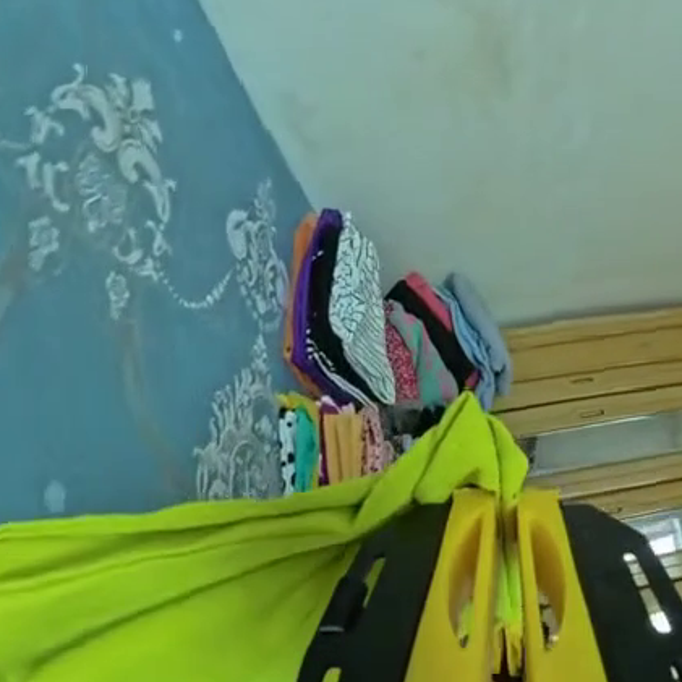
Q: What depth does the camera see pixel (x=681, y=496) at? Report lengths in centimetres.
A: 177 centimeters
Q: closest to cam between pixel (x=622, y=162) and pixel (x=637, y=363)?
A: pixel (x=622, y=162)
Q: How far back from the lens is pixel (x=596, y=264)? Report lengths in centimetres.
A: 200 centimeters
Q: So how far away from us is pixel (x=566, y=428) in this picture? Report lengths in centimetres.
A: 216 centimeters
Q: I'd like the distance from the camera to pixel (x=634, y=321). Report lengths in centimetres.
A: 227 centimeters
